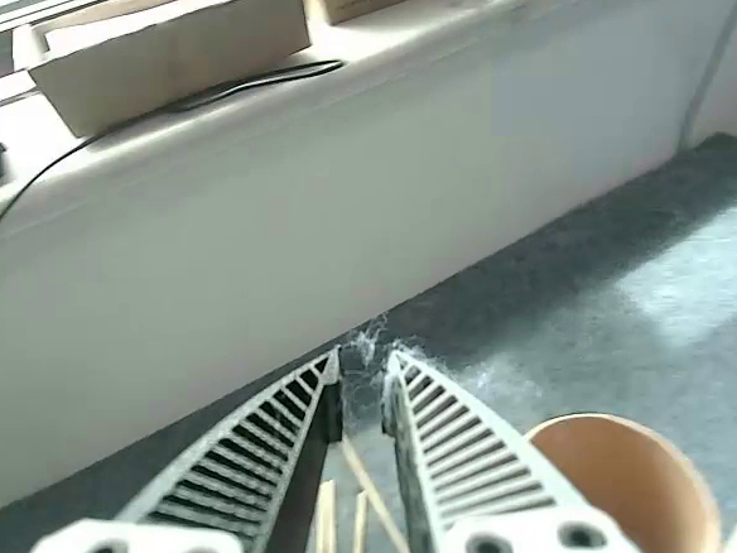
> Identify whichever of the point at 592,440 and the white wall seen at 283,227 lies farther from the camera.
white wall seen at 283,227
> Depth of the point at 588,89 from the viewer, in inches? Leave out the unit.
22.0
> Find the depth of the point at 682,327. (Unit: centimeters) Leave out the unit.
49.4
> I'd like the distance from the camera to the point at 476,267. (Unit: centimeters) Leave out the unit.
60.4
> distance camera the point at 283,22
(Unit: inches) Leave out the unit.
15.0
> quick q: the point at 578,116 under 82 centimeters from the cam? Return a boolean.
True
